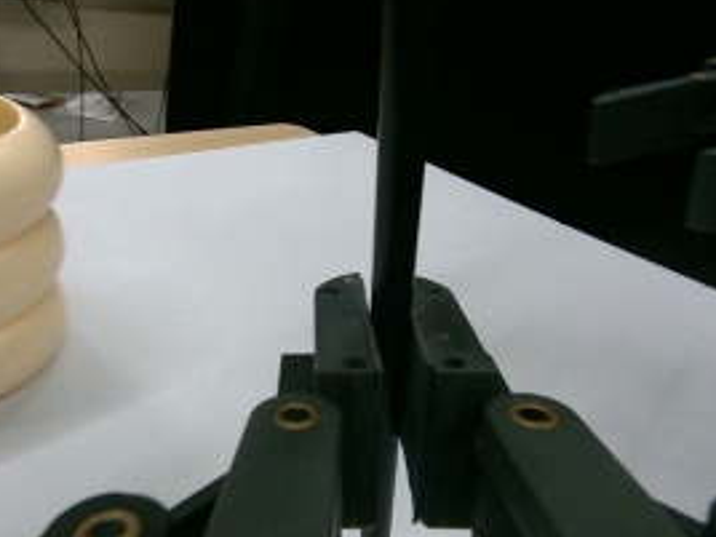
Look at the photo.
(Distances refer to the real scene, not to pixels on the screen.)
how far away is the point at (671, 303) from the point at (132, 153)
Approx. 18.1 inches.

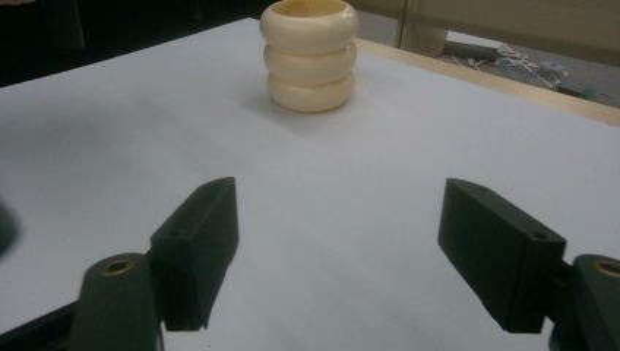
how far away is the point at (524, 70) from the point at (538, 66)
Approx. 5.1 inches.

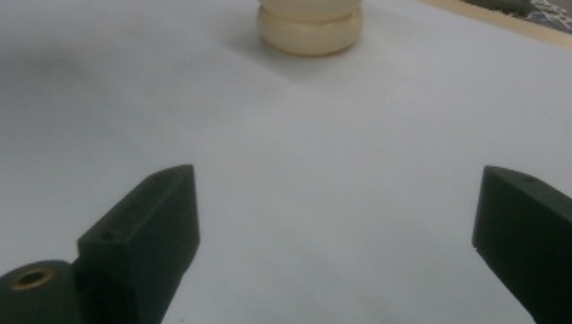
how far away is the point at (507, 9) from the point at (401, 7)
Approx. 84.6 inches.

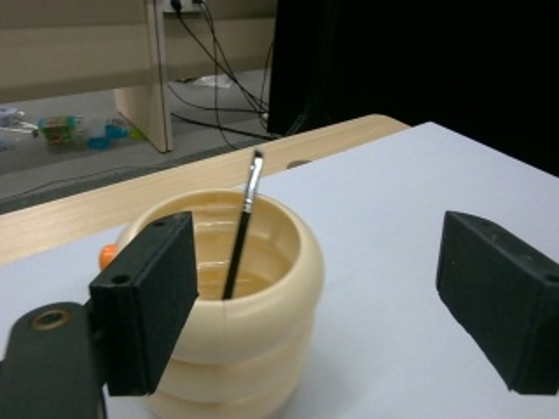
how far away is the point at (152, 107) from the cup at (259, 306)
Approx. 69.3 inches.

